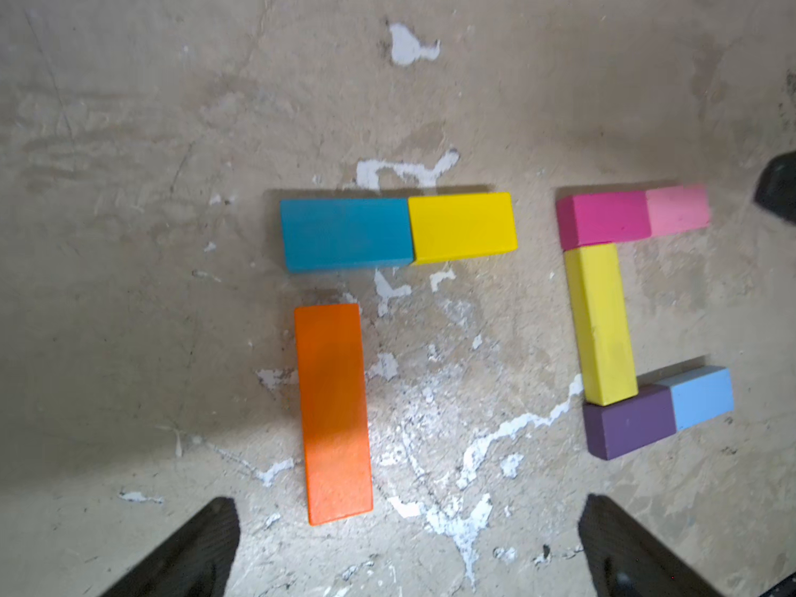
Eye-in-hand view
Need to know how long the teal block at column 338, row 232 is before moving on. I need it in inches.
I'd say 2.3 in.
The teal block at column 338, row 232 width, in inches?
It's about 1.2 in across.
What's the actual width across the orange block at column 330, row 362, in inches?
1.1 in wide.
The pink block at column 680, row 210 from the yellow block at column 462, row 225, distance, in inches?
Just about 6.5 in.
